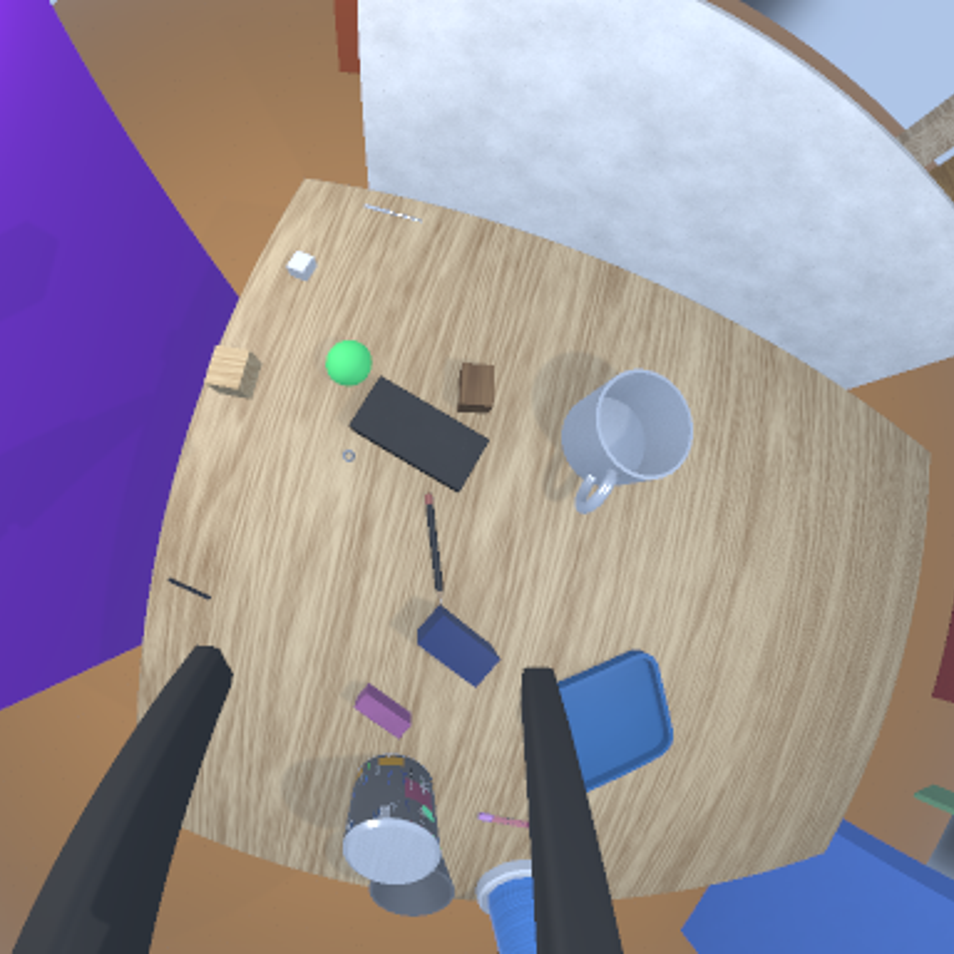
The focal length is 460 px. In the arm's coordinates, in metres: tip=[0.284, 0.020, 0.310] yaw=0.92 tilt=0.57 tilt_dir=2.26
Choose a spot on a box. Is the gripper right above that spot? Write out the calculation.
Box: at (418, 433)
Where the gripper would land: (399, 563)
Gap right in the picture ≈ 0.015 m
Gap up in the picture ≈ 0.107 m
Picture right, in the arm's axes = (cos(yaw), sin(yaw)) = (cos(0.92), sin(0.92)) = (0.606, 0.796)
Picture up, in the arm's axes = (-sin(yaw), cos(yaw)) = (-0.796, 0.606)
Move = gap right × picture right + gap up × picture up = 0.015 × (0.606, 0.796) + 0.107 × (-0.796, 0.606) = (-0.076, 0.077) m
Target = tip + move = (0.284, 0.020) + (-0.076, 0.077) = (0.208, 0.097) m
Distance to move = √((-0.076)² + 0.077²) = 0.108 m
Lined up (within 0.02 m)? 0.108 ≥ 0.02, so no
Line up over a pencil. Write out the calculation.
Pencil: at (433, 545)
Where the gripper would land: (399, 563)
Gap right in the picture ≈ 0.029 m
Gap up in the picture ≈ 0.016 m
Picture right, in the arm's axes = (cos(yaw), sin(yaw)) = (cos(0.92), sin(0.92)) = (0.606, 0.796)
Picture up, in the arm's axes = (-sin(yaw), cos(yaw)) = (-0.796, 0.606)
Move = gap right × picture right + gap up × picture up = 0.029 × (0.606, 0.796) + 0.016 × (-0.796, 0.606) = (0.005, 0.033) m
Target = tip + move = (0.284, 0.020) + (0.005, 0.033) = (0.289, 0.053) m
Distance to move = √(0.005² + 0.033²) = 0.033 m
Lined up to begin with (within 0.02 m)? 0.033 ≥ 0.02, so no
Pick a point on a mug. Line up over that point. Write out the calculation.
Mug: at (632, 433)
Where the gripper would land: (399, 563)
Gap right in the picture ≈ 0.215 m
Gap up in the picture ≈ 0.117 m
Picture right, in the arm's axes = (cos(yaw), sin(yaw)) = (cos(0.92), sin(0.92)) = (0.606, 0.796)
Picture up, in the arm's axes = (-sin(yaw), cos(yaw)) = (-0.796, 0.606)
Move = gap right × picture right + gap up × picture up = 0.215 × (0.606, 0.796) + 0.117 × (-0.796, 0.606) = (0.037, 0.242) m
Target = tip + move = (0.284, 0.020) + (0.037, 0.242) = (0.321, 0.262) m
Distance to move = √(0.037² + 0.242²) = 0.245 m
Lined up to begin with (within 0.02 m)? 0.245 ≥ 0.02, so no
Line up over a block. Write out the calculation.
Block: at (458, 647)
Where the gripper would land: (399, 563)
Gap right in the picture ≈ 0.045 m
Gap up in the picture ≈ -0.061 m
Picture right, in the arm's axes = (cos(yaw), sin(yaw)) = (cos(0.92), sin(0.92)) = (0.606, 0.796)
Picture up, in the arm's axes = (-sin(yaw), cos(yaw)) = (-0.796, 0.606)
Move = gap right × picture right + gap up × picture up = 0.045 × (0.606, 0.796) + (-0.061) × (-0.796, 0.606) = (0.076, -0.001) m
Target = tip + move = (0.284, 0.020) + (0.076, -0.001) = (0.360, 0.019) m
Distance to move = √(0.076² + (-0.001)²) = 0.076 m
Lined up to begin with (within 0.02 m)? 0.076 ≥ 0.02, so no
